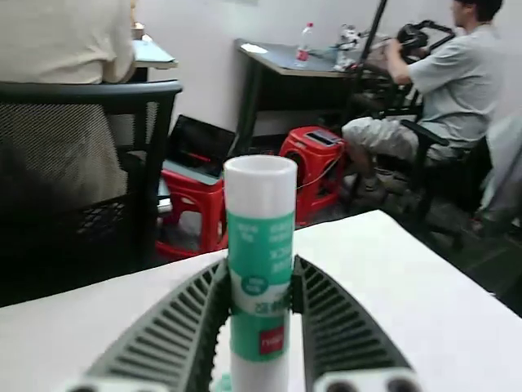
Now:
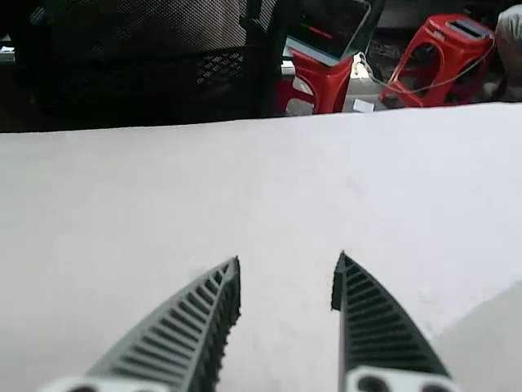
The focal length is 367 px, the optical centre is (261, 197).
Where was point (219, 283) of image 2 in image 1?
on the gripper
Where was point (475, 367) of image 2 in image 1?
out of view
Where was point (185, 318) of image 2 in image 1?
on the gripper
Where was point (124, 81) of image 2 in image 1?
[5, 242]
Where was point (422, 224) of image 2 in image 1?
hidden
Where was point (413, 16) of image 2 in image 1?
[281, 127]
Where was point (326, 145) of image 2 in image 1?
hidden
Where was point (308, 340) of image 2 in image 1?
out of view
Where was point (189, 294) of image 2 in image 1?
on the gripper
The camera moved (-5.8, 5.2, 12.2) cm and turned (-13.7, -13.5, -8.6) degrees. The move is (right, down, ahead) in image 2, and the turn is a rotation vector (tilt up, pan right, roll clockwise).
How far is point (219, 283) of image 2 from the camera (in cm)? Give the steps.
Same point in image 1: it moves with the camera, so can't triangulate
Depth by eye: about 11.6 cm
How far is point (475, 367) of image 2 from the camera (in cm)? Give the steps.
Same point in image 1: out of view, so can't triangulate
Depth by eye: about 27.0 cm
